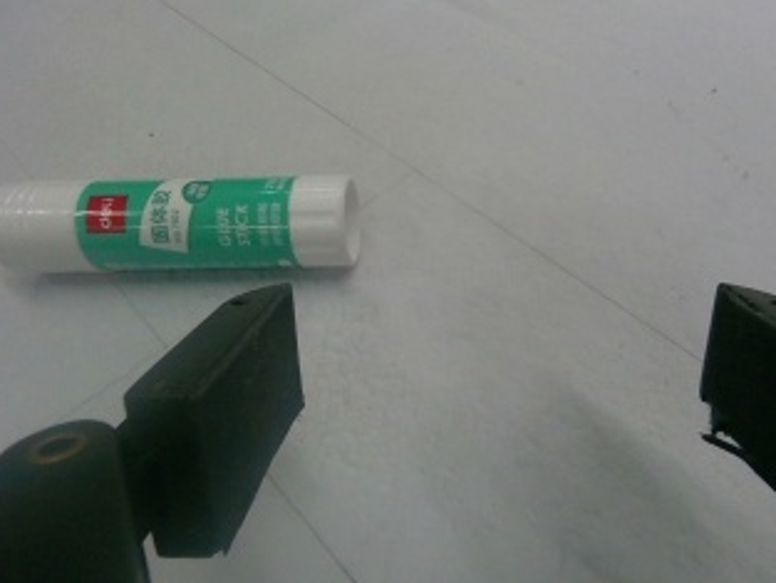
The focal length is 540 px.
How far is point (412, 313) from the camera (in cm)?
14.8
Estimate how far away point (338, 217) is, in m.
0.138
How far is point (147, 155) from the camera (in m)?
0.189
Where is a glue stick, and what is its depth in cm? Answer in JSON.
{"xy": [224, 222], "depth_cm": 13.8}
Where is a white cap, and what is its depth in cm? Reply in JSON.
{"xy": [28, 209], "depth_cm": 13.9}
